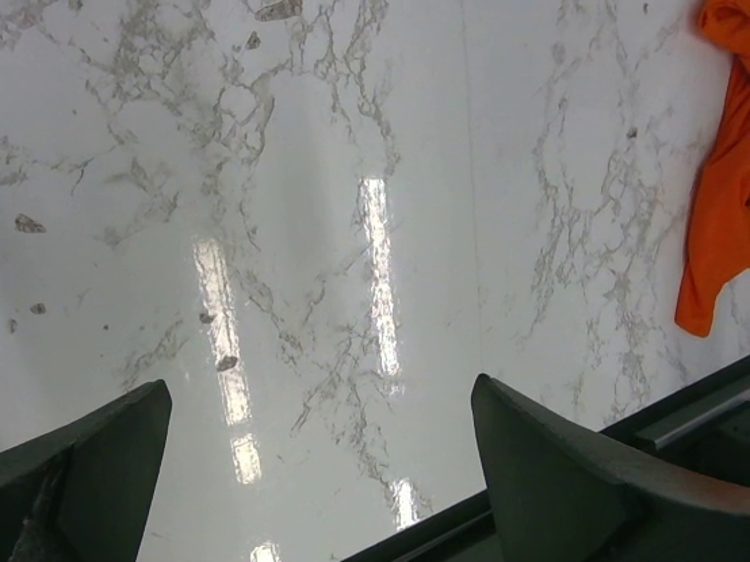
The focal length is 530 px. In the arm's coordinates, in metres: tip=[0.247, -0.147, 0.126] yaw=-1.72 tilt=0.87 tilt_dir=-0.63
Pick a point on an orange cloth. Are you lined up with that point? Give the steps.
Orange cloth: at (718, 233)
Spot straight below the gripper: (202, 339)
Error right in the image ≈ 0.425 m
Error up in the image ≈ 0.055 m
Image right, in the arm's axes = (cos(yaw), sin(yaw)) = (cos(-1.72), sin(-1.72)) = (-0.149, -0.989)
Image up, in the arm's axes = (-sin(yaw), cos(yaw)) = (0.989, -0.149)
Move = error right × image right + error up × image up = 0.425 × (-0.149, -0.989) + 0.055 × (0.989, -0.149) = (-0.009, -0.429) m
Goal = tip + move = (0.247, -0.147) + (-0.009, -0.429) = (0.238, -0.576) m
Distance to move = √((-0.009)² + (-0.429)²) = 0.429 m
Lined up (within 0.02 m)? 0.429 ≥ 0.02, so no
